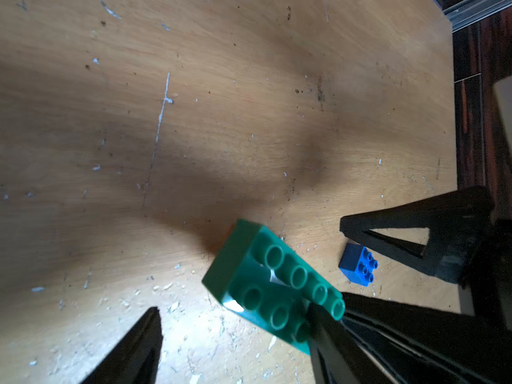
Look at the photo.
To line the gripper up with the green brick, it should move 11 millimeters to the right and 21 millimeters up.
